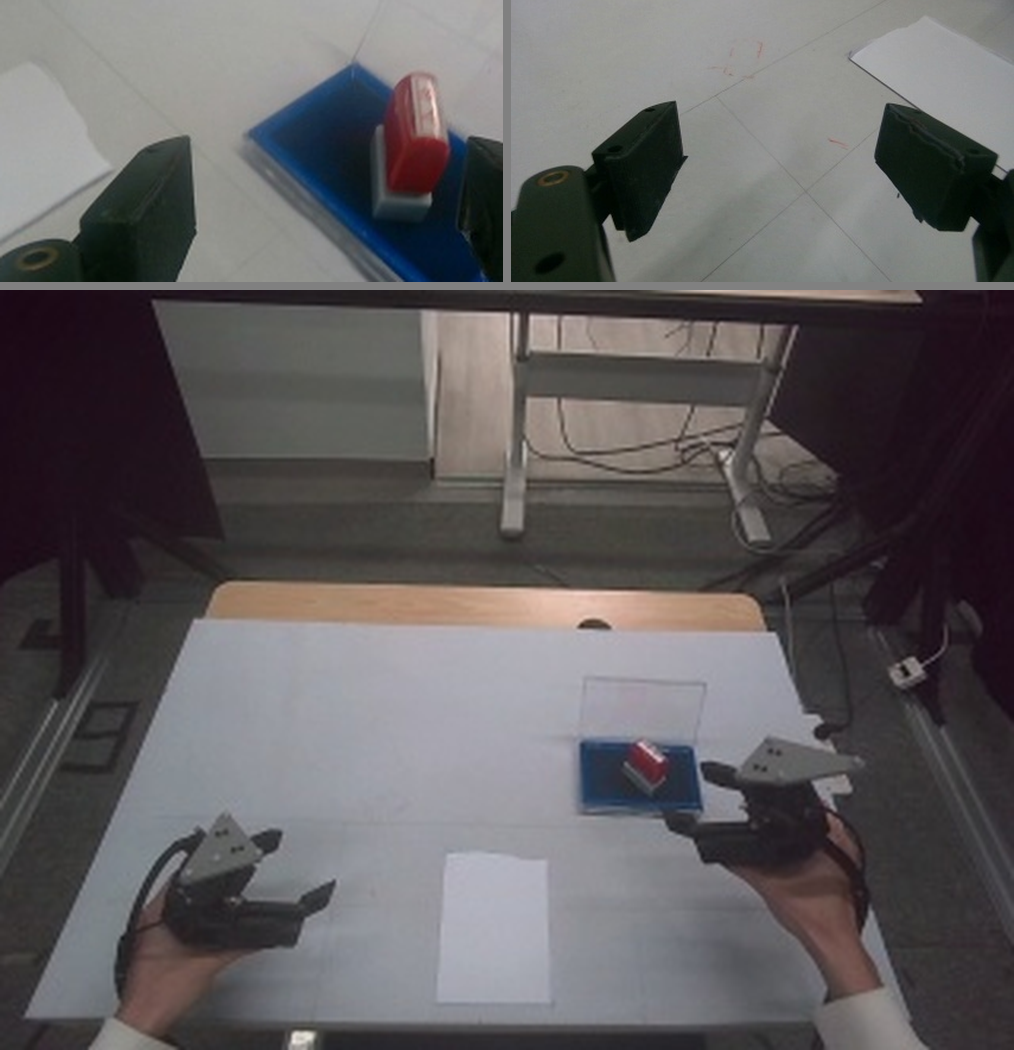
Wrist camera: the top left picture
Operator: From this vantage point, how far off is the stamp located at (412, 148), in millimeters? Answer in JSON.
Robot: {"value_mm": 178}
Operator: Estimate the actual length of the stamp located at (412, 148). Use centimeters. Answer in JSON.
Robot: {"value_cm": 7}
